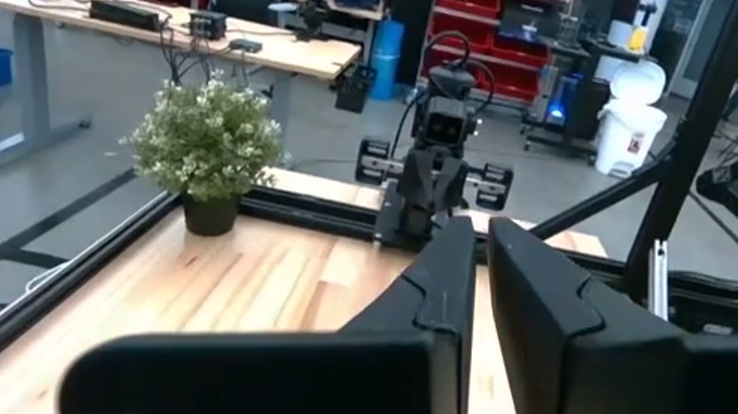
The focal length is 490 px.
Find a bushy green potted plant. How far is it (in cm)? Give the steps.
Location: (204, 141)
Edge pixels: (172, 192), (246, 89)
Size in pixels = sqrt((246 - 172)^2 + (192 - 89)^2) = 127 px
Actual size: about 16.0 cm
Depth = focal length * actual size / size in pixels = 490 * 16.0 / 127 = 61.7 cm
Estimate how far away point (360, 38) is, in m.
4.026
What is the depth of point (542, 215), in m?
3.009
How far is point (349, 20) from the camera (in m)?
4.285
